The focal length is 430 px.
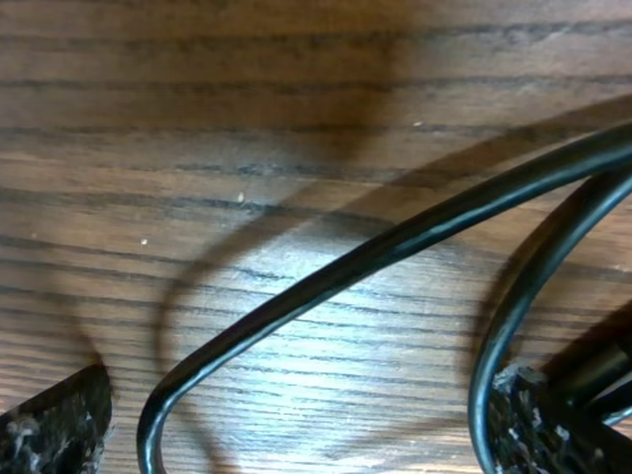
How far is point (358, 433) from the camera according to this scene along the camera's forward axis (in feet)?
0.353

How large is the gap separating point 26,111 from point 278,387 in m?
0.072

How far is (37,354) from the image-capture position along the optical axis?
0.089 metres

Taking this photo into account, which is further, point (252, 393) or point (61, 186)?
point (252, 393)

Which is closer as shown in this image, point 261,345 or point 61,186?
point 61,186

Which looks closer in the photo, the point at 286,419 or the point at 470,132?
the point at 470,132

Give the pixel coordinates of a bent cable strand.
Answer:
[312, 285]

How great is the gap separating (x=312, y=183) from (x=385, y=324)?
1.36 inches

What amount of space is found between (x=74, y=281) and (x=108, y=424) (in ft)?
0.126

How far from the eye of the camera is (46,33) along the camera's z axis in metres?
0.053

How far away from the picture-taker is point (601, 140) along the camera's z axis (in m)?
0.062

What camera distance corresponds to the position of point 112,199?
0.222 feet

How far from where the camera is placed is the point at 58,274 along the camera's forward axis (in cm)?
7.7

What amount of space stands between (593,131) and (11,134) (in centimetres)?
8.5

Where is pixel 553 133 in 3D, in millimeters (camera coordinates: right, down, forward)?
(34, -15, 63)

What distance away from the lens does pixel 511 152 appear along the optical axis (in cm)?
6.4

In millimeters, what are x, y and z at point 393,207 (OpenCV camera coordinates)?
(12, -5, 69)

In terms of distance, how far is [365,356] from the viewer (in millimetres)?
90
